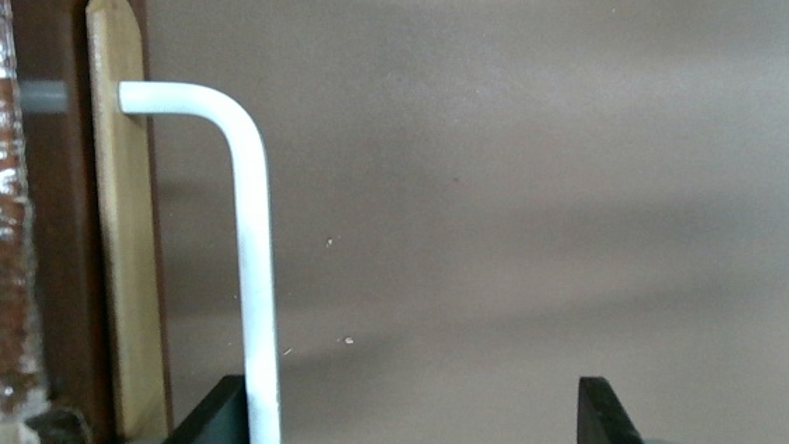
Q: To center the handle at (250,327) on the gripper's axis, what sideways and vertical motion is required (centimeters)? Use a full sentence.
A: To line the gripper up with the handle at (250,327), it should move 3.8 cm to the left and 3.6 cm up.
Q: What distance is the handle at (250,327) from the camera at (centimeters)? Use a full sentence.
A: The handle at (250,327) appears at a camera distance of 13.0 cm.
